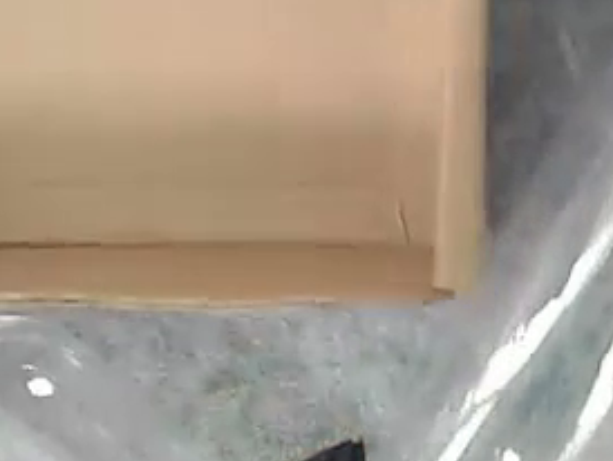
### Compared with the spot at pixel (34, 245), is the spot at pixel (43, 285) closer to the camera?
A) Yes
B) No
A

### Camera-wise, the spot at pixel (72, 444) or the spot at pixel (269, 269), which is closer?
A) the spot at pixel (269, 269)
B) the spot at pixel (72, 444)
A

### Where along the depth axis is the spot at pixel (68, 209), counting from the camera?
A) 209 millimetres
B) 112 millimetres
A

